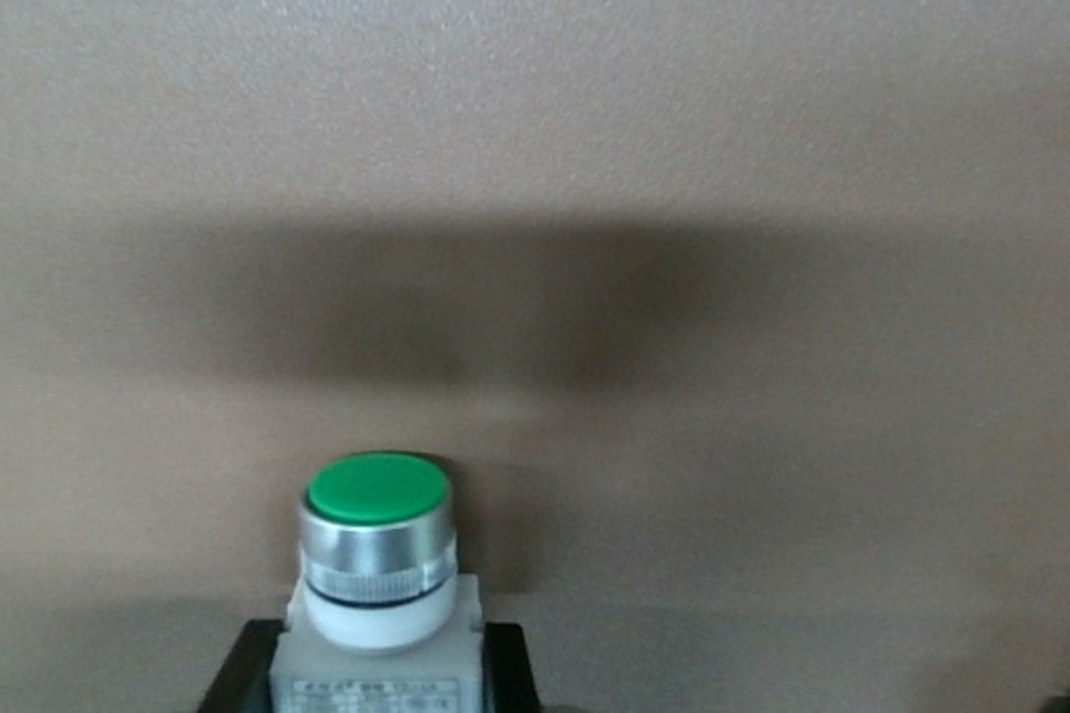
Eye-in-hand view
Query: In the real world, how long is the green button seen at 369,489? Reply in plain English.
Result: close to 24 mm
